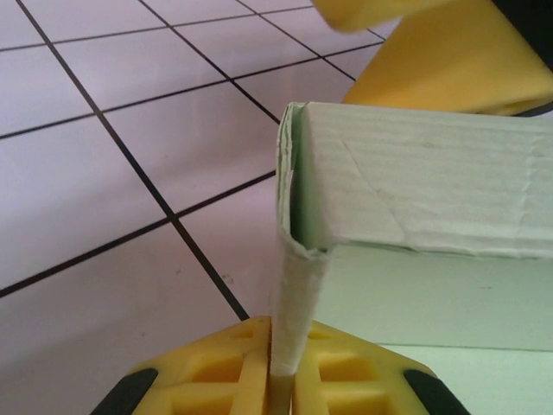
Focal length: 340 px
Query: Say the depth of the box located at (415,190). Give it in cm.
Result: 5.6 cm
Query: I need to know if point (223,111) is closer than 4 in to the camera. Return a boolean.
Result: false
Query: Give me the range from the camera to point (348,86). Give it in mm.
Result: 284 mm
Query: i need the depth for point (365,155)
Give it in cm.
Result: 6.2 cm
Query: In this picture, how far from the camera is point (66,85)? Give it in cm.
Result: 23.0 cm
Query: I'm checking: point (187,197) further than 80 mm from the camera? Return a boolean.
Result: true
